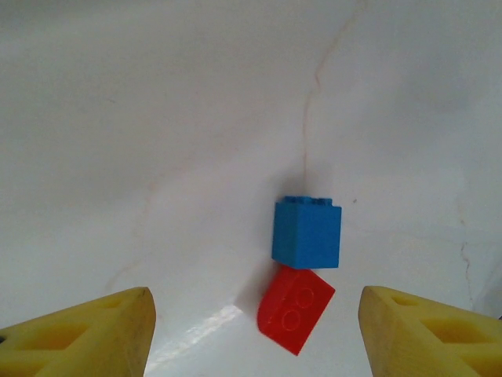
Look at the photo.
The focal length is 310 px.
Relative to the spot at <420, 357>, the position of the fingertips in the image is higher.
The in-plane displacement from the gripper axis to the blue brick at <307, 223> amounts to 0.031m right and 0.026m down.
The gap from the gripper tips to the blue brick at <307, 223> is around 0.096m.
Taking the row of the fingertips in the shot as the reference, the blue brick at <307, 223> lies above it.
